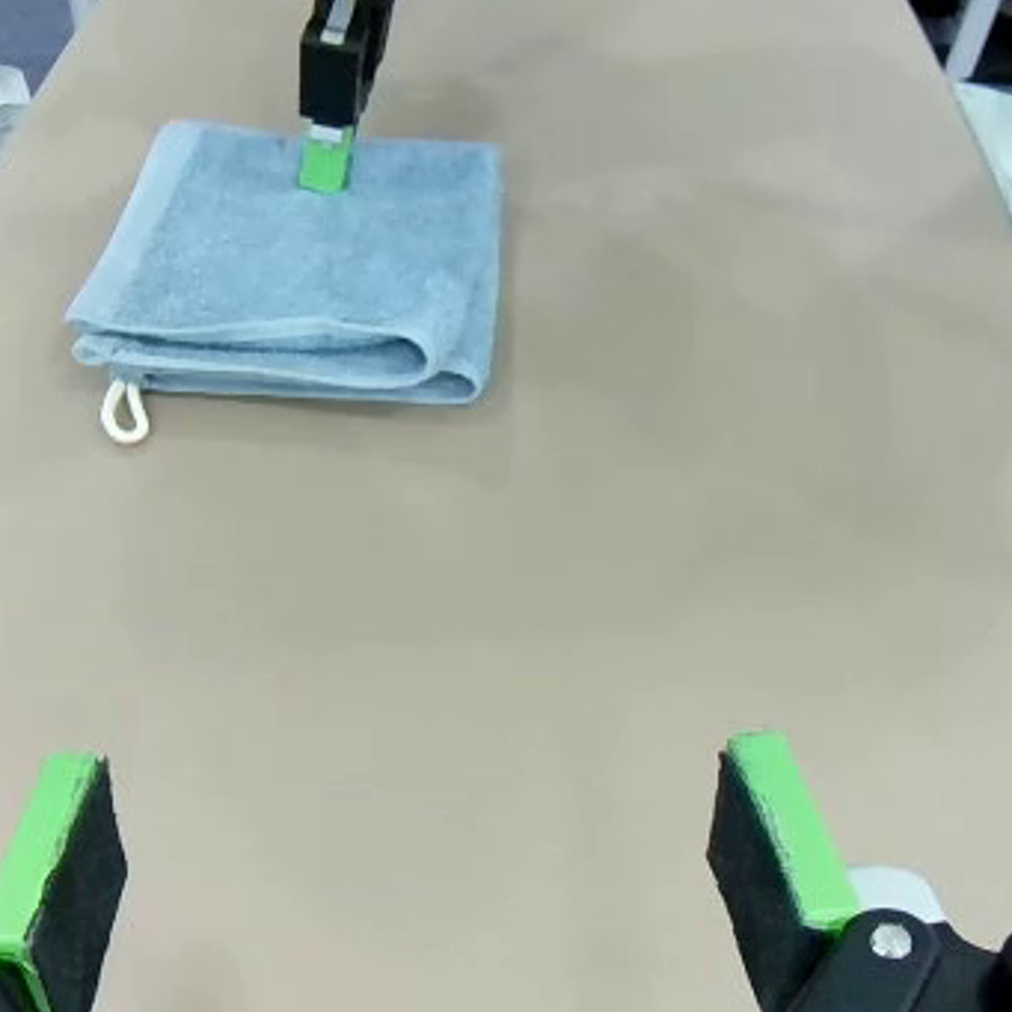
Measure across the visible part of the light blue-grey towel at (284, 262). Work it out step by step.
Physical size ≈ 19.1 cm
Edges: (105, 252), (496, 275)
Size in the image = √((496 − 105)² + (275 − 252)²) = 392 px
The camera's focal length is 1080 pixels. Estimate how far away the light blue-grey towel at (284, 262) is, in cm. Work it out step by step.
Distance = focal length × physical size ÷ size in the image = 1080 × 19.1 ÷ 392 = 52.6 cm
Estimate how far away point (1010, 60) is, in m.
2.44
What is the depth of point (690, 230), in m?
0.55
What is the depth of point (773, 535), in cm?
43.5
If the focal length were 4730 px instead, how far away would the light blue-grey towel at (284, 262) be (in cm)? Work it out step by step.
Distance = focal length × physical size ÷ size in the image = 4730 × 19.1 ÷ 392 = 230.5 cm
